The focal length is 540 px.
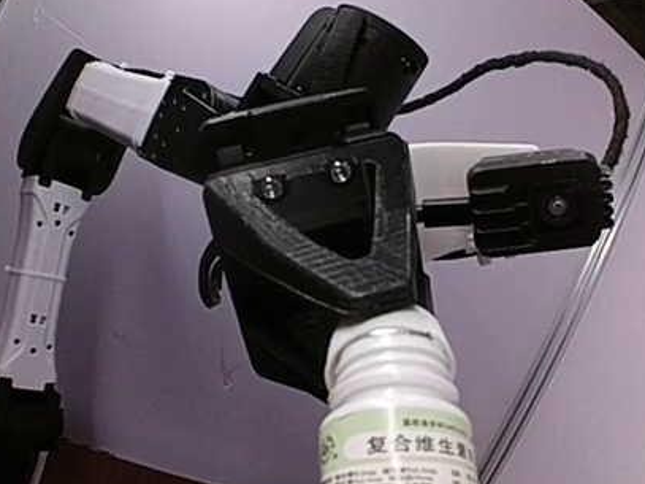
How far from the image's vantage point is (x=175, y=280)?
2.296 ft

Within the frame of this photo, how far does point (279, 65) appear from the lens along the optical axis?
11.17 inches

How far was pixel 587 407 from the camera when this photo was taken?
0.776 m

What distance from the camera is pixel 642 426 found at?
663 mm

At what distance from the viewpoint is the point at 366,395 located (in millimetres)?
91

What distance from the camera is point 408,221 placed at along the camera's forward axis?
0.135 m

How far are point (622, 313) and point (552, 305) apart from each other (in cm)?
13.1

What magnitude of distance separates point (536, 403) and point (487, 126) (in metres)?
0.500

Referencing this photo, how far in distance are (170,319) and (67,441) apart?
223mm

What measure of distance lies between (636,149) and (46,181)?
93.1 centimetres

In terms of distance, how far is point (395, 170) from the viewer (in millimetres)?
158

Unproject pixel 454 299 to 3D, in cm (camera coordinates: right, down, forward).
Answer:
(20.5, 9.0, 82.2)

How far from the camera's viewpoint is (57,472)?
1.845 feet

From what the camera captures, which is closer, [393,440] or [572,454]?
[393,440]

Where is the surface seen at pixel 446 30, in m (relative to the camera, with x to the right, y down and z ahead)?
(0.175, -0.309, 0.730)

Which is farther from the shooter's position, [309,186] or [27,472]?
[27,472]

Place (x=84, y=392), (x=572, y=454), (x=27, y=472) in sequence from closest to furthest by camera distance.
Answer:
(x=27, y=472) < (x=84, y=392) < (x=572, y=454)

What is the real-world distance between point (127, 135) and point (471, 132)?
56.0 cm

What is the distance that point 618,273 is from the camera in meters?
0.830

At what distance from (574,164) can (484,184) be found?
3.4 centimetres

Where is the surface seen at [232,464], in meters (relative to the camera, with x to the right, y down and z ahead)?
(-0.144, 0.335, 0.767)

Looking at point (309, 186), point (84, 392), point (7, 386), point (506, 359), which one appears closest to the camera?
point (309, 186)

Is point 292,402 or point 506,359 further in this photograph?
point 506,359
